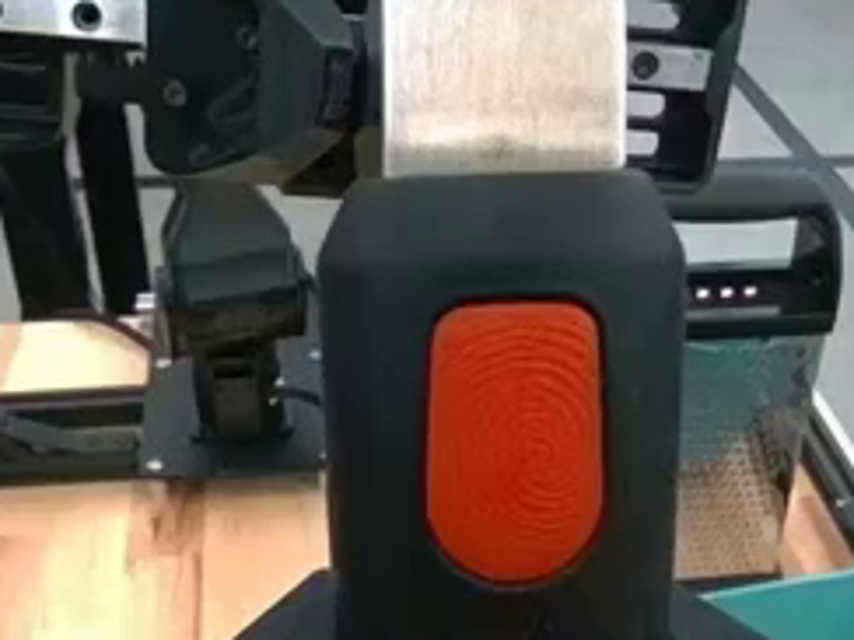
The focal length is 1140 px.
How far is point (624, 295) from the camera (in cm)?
7.9
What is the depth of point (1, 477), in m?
0.712
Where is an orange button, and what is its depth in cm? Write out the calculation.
Location: (516, 403)
Endpoints: (516, 302), (516, 582)
Apparent size = 582 - 302 = 280 px
Actual size: about 2.0 cm
Depth = focal length * actual size / apparent size = 1140 * 2.0 / 280 = 8.1 cm
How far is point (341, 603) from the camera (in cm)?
8.9
